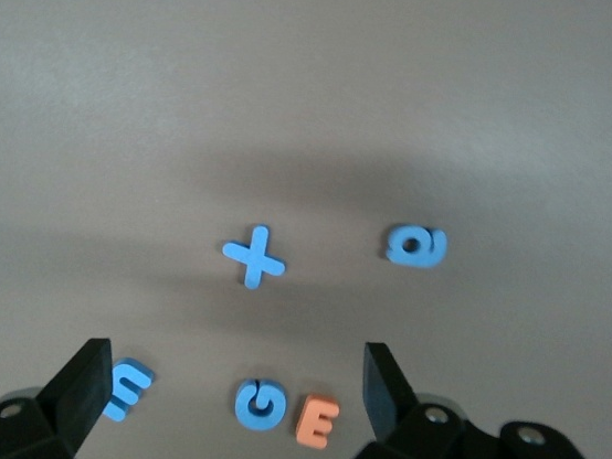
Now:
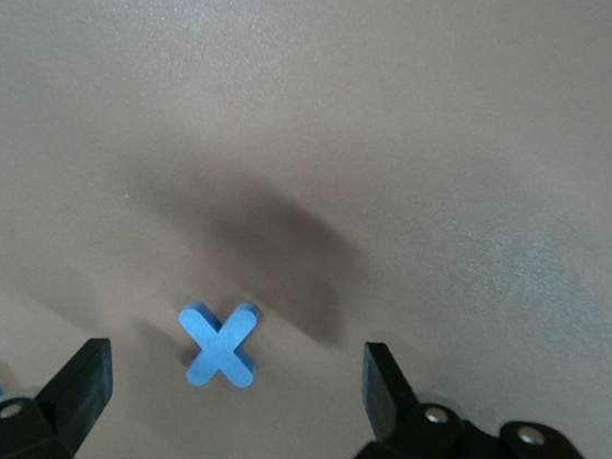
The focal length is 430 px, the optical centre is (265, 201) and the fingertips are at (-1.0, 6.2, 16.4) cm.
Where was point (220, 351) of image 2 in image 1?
[257, 259]
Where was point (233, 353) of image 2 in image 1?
[265, 256]
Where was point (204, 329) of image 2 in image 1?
[241, 251]
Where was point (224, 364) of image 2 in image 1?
[264, 266]
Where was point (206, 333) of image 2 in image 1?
[243, 253]
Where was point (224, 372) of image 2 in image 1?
[267, 271]
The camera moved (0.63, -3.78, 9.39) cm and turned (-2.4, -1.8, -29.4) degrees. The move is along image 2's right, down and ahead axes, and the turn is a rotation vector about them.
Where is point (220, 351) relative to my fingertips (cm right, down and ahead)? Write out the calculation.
In image 1: (257, 259)
Lens distortion: small
With the camera's turn undone = (257, 259) rotated by (2.4, 1.8, 29.4) degrees = (247, 234)
Shift in y = 234 - 351 = -117 px
Pixels from centre = 234 - 201 = 33 px
Depth = (focal length * move down - pixels from centre * move ahead) / shift = (430 * (-3.78) - 33 * 9.39) / (-117) = (-1625.4 - 309.87) / (-117) = -1935.27 / (-117) = 16.5 cm
Right of the camera = (x - centre x) * depth / focal length = (220 - 265) * 16.5 / 430 = -1.7 cm
Down from the camera = (y - centre y) * depth / focal length = (351 - 201) * 16.5 / 430 = 5.8 cm
Offset = (right, down, depth) - fingertips = (-1.7, 5.8, 16.5) - (-1.0, 6.2, 16.4) = (-0.7, -0.4, 0.1) cm
Between the fingers? yes
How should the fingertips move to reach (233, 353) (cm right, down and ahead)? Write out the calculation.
In image 1: (265, 256)
Lens distortion: small
With the camera's turn undone = (265, 256) rotated by (2.4, 1.8, 29.4) degrees = (256, 235)
Shift in y = 235 - 353 = -118 px
Pixels from centre = 235 - 201 = 34 px
Depth = (focal length * move down - pixels from centre * move ahead) / shift = (430 * (-3.78) - 34 * 9.39) / (-118) = (-1625.4 - 319.26) / (-118) = -1944.66 / (-118) = 16.5 cm
Right of the camera = (x - centre x) * depth / focal length = (233 - 265) * 16.5 / 430 = -1.2 cm
Down from the camera = (y - centre y) * depth / focal length = (353 - 201) * 16.5 / 430 = 5.8 cm
Offset = (right, down, depth) - fingertips = (-1.2, 5.8, 16.5) - (-1.0, 6.2, 16.4) = (-0.2, -0.4, 0.1) cm
Between the fingers? yes
